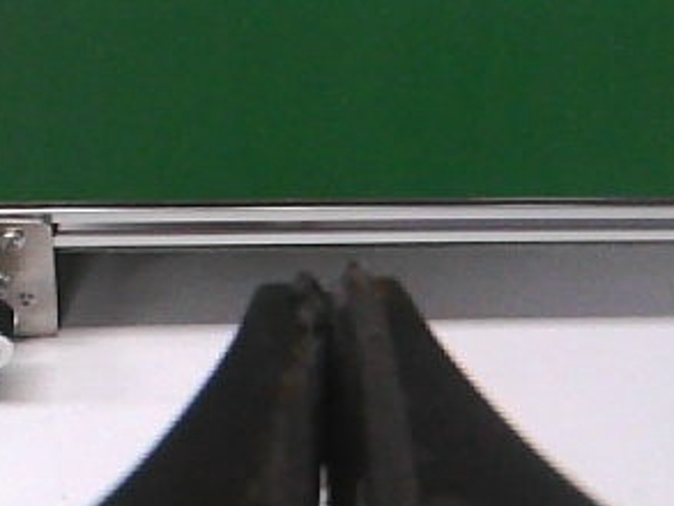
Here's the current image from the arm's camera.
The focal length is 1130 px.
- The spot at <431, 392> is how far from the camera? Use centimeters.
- 9.1 cm
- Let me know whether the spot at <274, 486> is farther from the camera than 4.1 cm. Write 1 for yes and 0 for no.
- 1
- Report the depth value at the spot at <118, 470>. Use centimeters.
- 38.1 cm
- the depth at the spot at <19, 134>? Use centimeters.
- 36.6 cm
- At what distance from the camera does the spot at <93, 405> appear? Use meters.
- 0.393 m
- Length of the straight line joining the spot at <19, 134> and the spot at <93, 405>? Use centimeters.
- 9.6 cm
